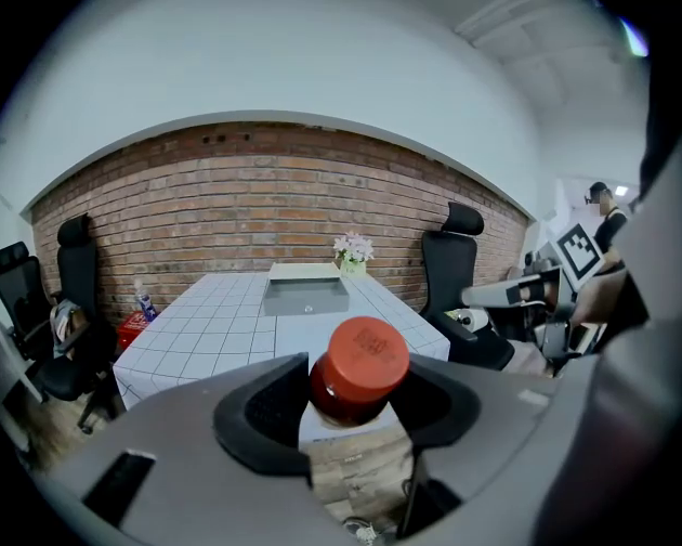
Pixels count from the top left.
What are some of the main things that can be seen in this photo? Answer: There are a table with a cloth, a grey box, flowers, black office chairs, a brick wall, a person and a container with a red lid.
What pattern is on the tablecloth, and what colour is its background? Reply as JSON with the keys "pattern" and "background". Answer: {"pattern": "grid of dark lines", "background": "white"}
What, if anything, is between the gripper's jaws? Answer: The gripper is holding a small container with an orange-red cap.
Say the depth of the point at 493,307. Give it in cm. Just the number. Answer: 16.1
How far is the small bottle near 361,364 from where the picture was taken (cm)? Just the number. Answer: 6.8
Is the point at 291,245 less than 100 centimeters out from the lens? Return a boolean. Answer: True
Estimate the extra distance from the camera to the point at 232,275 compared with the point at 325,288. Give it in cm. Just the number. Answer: 9.6
